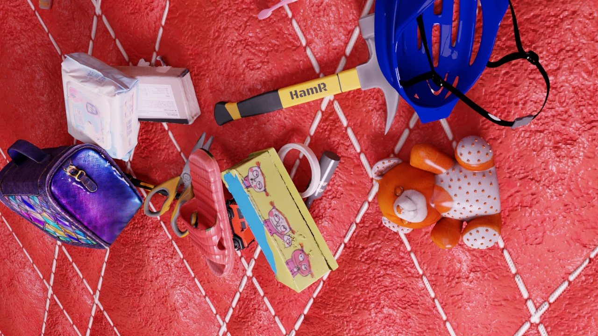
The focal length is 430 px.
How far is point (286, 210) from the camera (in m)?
0.660
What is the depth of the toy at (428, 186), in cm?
61.9
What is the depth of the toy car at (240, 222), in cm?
77.6
